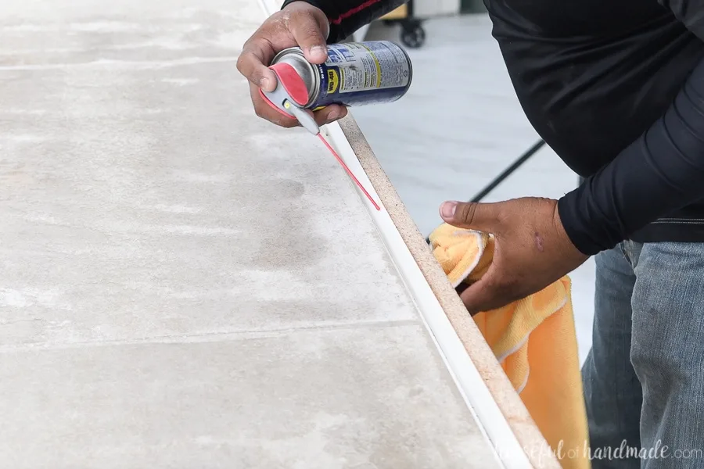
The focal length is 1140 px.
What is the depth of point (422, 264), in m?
0.99
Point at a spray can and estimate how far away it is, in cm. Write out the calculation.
Pixel: (339, 78)
Edge pixels: (263, 94), (410, 66)
Size in the image = √((410 − 263)² + (94 − 66)²) = 150 px
Actual size ≈ 14.5 cm
Distance from the camera = focal length × actual size ÷ size in the image = 1140 × 14.5 ÷ 150 = 110.2 cm
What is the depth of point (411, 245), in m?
1.02
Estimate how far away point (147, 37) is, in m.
1.49
